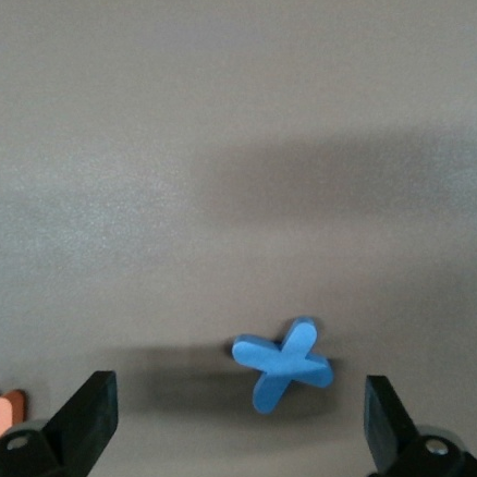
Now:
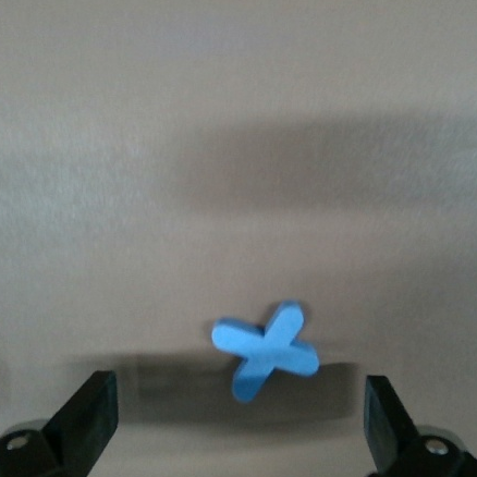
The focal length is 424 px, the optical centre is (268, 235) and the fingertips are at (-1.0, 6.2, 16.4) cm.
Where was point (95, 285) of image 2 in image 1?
[124, 308]
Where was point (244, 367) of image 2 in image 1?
[263, 380]
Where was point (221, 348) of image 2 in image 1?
[241, 363]
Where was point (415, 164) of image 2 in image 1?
[414, 185]
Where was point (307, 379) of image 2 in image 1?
[323, 390]
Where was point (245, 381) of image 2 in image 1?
[264, 394]
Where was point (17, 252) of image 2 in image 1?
[55, 280]
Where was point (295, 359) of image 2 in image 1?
[311, 372]
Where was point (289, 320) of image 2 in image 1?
[303, 335]
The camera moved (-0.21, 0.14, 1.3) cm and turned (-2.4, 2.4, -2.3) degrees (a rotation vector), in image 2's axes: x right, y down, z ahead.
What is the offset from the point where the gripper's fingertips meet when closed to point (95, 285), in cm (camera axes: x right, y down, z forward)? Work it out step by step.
In image 1: (124, 308)
Lens distortion: small
With the camera's turn undone = (124, 308) rotated by (2.4, -2.4, 2.3) degrees = (102, 285)
Shift in x = 102 - 95 = 7 px, too small to triangulate
Depth ≈ 14.9 cm
Right of the camera = (x - centre x) * depth / focal length = (95 - 268) * 14.9 / 424 = -6.1 cm
Down from the camera = (y - centre y) * depth / focal length = (285 - 235) * 14.9 / 424 = 1.8 cm
From the fingertips = (right, down, depth) - fingertips = (-6.1, 1.8, 14.9) - (-1.0, 6.2, 16.4) = (-5.1, -4.4, -1.5) cm
If I closed now, would that point be between the fingertips? no
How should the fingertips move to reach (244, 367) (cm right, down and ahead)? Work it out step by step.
In image 1: (263, 380)
Lens distortion: small
With the camera's turn undone = (263, 380) rotated by (2.4, -2.4, 2.3) degrees = (240, 360)
Shift in y = 360 - 367 = -7 px, too small to triangulate
Depth ≈ 14.8 cm
Right of the camera = (x - centre x) * depth / focal length = (244 - 268) * 14.8 / 424 = -0.8 cm
Down from the camera = (y - centre y) * depth / focal length = (367 - 235) * 14.8 / 424 = 4.6 cm
From the fingertips = (right, down, depth) - fingertips = (-0.8, 4.6, 14.8) - (-1.0, 6.2, 16.4) = (0.2, -1.6, -1.6) cm
If I closed now, would that point be between the fingertips? maybe
